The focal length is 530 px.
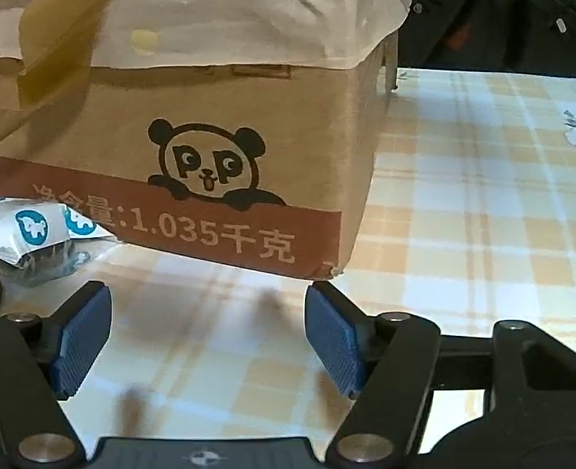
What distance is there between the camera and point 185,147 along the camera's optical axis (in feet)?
0.640

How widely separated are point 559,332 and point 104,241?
197mm

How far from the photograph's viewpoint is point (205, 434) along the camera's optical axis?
0.526 ft

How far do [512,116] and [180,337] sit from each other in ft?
0.854

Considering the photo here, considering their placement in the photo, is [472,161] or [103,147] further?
[472,161]

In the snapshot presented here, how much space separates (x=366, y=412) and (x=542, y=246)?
0.614ft

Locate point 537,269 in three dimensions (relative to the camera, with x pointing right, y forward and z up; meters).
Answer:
(0.106, 0.213, -0.017)

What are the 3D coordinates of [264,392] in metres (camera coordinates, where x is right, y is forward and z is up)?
(-0.007, 0.174, -0.052)

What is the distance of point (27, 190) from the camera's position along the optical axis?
23.8 cm

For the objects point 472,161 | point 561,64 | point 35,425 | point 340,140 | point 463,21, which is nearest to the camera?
point 35,425

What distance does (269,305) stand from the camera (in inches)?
8.16

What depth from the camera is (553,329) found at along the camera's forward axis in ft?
0.608

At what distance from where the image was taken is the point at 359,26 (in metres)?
0.160

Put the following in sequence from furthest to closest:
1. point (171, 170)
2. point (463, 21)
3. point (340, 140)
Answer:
point (463, 21), point (171, 170), point (340, 140)

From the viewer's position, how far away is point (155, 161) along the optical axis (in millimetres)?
203

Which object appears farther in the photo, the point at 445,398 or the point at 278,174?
the point at 278,174

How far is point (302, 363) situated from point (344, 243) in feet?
0.167

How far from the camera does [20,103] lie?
186mm

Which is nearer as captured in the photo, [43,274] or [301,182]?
[301,182]

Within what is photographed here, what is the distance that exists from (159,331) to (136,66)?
9.7 cm

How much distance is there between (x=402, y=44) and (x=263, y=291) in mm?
1316

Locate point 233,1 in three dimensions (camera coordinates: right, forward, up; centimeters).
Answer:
(-1.5, 15.4, 7.1)

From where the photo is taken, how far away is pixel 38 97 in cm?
18.3
